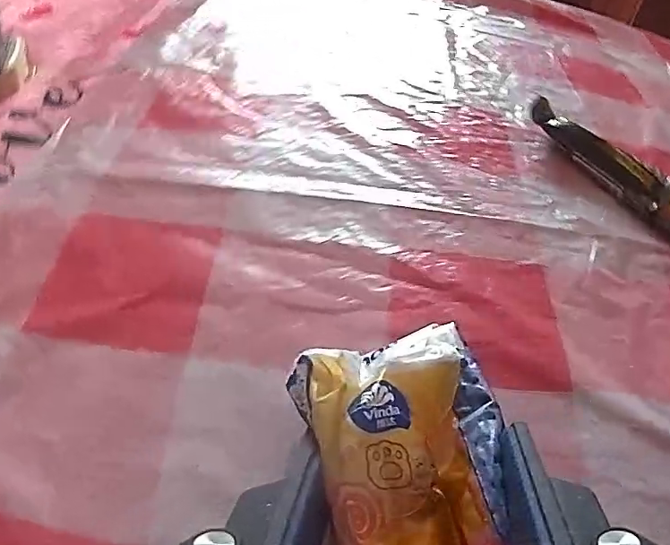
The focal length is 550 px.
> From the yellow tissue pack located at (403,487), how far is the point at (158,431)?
That's roughly 6.7 centimetres.
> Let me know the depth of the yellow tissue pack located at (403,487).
I'd say 10.5 centimetres.
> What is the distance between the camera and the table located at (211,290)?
Roughly 16.8 centimetres from the viewpoint.
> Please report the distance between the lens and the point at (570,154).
About 24.5 centimetres from the camera.
